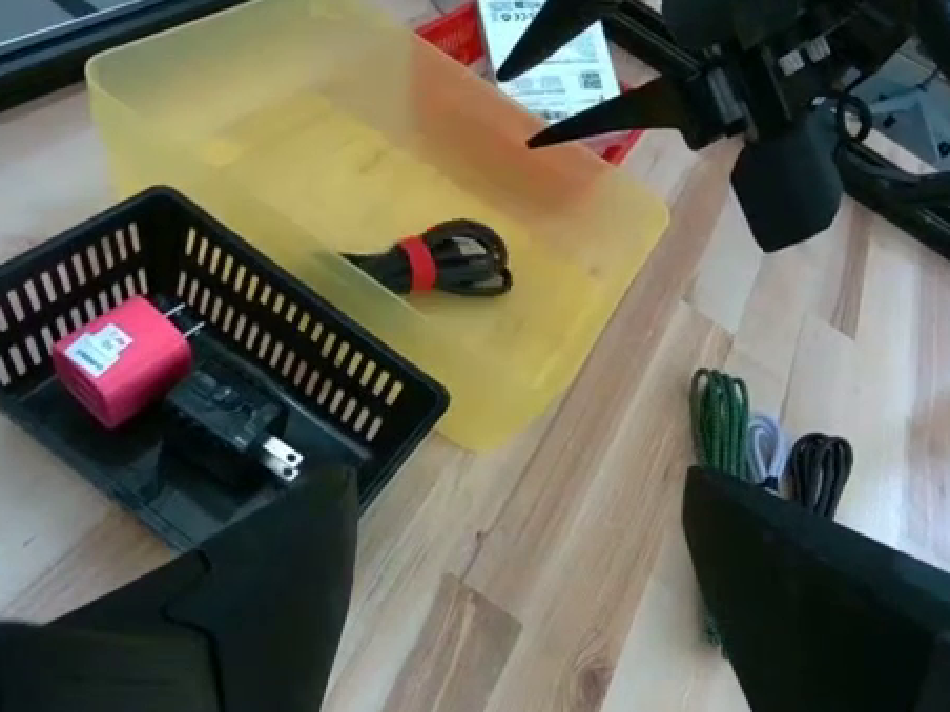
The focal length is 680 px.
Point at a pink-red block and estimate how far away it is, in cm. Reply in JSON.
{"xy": [120, 358], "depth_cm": 25.7}
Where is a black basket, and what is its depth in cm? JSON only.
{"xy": [19, 311], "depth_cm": 25.0}
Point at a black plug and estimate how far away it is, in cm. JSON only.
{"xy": [225, 425], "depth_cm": 25.8}
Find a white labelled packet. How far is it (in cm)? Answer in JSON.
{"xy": [549, 47], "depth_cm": 27.2}
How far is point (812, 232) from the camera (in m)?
0.234
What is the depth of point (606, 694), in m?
0.284
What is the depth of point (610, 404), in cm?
38.1
